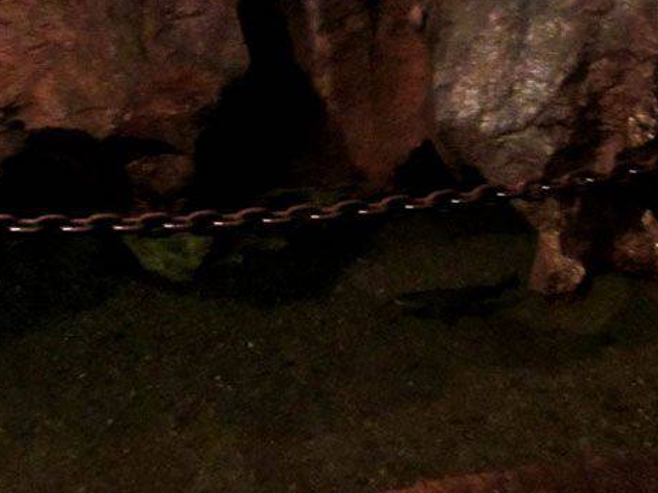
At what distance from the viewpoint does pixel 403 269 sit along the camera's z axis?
3999 mm

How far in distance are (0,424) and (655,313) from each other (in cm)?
258

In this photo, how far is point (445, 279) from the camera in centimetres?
392

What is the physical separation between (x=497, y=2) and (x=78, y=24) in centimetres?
167

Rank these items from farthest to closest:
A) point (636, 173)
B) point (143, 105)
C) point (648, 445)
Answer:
point (143, 105) → point (648, 445) → point (636, 173)

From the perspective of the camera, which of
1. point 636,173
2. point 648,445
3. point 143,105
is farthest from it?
point 143,105

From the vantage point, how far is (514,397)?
3.33 m

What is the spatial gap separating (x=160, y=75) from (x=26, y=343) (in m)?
1.19

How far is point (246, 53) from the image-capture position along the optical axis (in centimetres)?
371

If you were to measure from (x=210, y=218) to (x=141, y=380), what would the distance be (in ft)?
5.87

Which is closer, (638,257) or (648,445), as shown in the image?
(648,445)

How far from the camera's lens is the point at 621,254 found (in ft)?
12.5

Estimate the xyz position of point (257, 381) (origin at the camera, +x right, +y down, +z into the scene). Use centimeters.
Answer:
(-27, 52, 348)

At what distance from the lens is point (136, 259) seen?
159 inches

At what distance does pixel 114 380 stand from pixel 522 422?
1.55 m

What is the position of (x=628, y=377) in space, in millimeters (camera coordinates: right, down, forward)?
(1156, 507, 3355)

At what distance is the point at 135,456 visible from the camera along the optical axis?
10.5 feet

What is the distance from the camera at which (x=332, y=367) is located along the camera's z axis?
3529 mm

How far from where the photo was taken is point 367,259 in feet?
13.4

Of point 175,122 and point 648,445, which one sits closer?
point 648,445

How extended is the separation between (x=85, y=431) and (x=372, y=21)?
2.13 meters

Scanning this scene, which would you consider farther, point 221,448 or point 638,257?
point 638,257

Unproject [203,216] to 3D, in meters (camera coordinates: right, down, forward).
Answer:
(-0.26, -0.06, 1.88)
